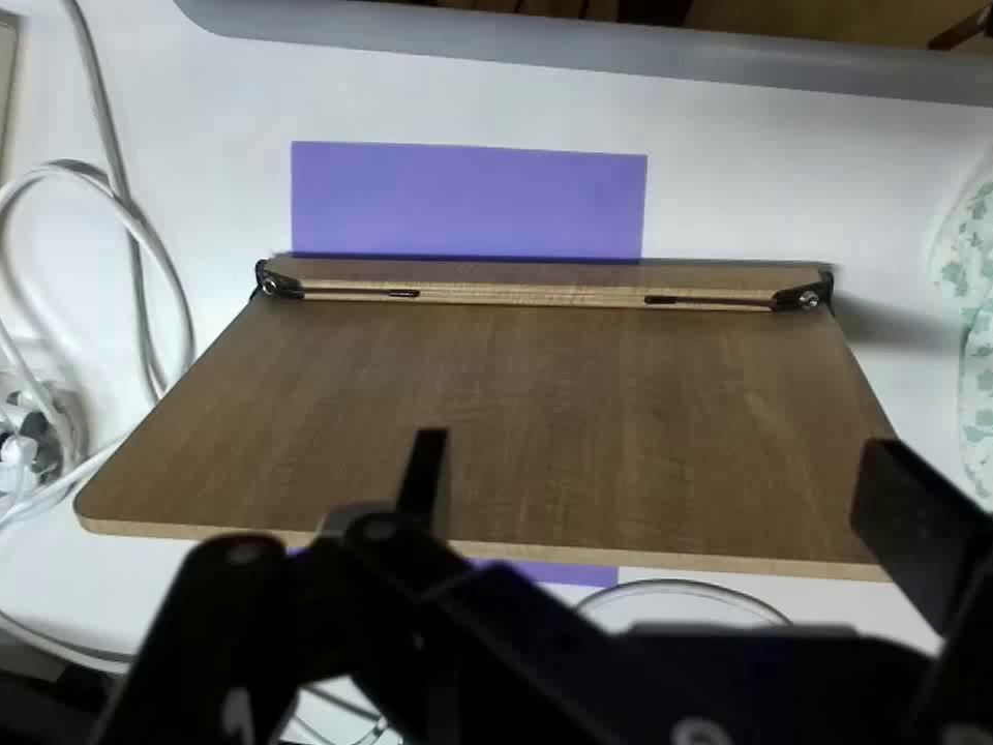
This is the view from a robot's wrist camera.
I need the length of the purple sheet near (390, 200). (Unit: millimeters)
It measures roughly 257 mm.
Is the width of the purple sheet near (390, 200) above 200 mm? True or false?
false
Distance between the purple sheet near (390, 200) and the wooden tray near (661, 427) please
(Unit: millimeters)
My estimate is 278 mm.
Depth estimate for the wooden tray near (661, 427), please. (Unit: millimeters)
It's 396 mm away.
